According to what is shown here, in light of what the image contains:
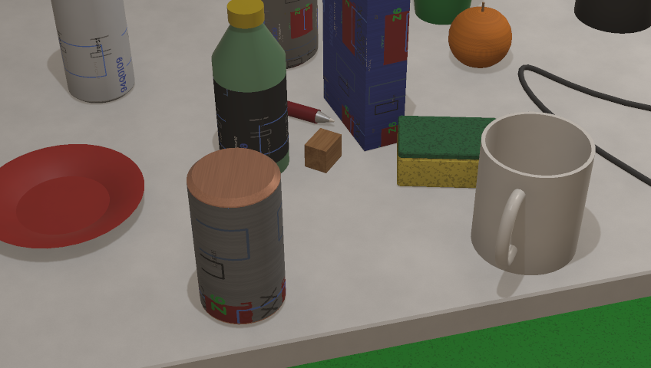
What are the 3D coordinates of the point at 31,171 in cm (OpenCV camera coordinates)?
(-25.9, -1.1, 89.5)

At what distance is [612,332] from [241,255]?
1.15m

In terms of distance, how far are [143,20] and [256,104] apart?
334 millimetres

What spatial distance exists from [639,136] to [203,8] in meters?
0.50

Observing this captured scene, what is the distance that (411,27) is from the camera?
1110 mm

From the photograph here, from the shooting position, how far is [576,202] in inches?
30.27

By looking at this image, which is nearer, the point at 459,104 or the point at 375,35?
the point at 375,35

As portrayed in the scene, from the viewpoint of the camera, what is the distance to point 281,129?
880 mm

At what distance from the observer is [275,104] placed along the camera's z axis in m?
0.86

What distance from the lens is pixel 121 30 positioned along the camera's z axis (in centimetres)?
96.7

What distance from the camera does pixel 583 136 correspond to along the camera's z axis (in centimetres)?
78.7

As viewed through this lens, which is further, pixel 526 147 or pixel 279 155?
pixel 279 155

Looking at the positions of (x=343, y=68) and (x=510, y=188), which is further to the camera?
(x=343, y=68)

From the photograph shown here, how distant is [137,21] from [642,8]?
54.6cm

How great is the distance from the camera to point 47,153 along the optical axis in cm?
90.8

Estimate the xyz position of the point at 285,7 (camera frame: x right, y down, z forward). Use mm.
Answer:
(-39, -173, 995)

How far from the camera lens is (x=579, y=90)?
39.59 inches
